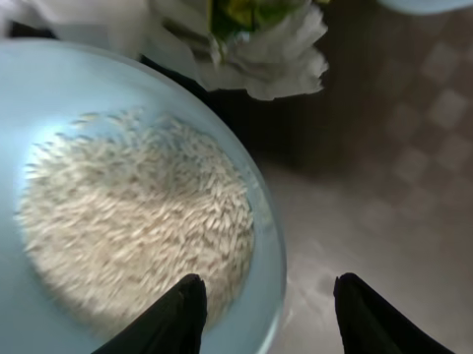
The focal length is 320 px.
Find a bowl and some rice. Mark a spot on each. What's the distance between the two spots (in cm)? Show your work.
Bowl: pixel (27, 84), depth: about 9.4 cm
Rice: pixel (134, 214), depth: about 12.1 cm
Offset in the image plane: about 4.7 cm
Depth offset = 12.1 - 9.4 = 2.7 cm
Total distance = sqrt(offset in the image plane^2 + depth offset^2) = sqrt(4.7^2 + 2.7^2) = 5.4 cm
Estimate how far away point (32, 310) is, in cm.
12.2
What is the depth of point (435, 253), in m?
0.136
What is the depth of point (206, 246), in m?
0.122
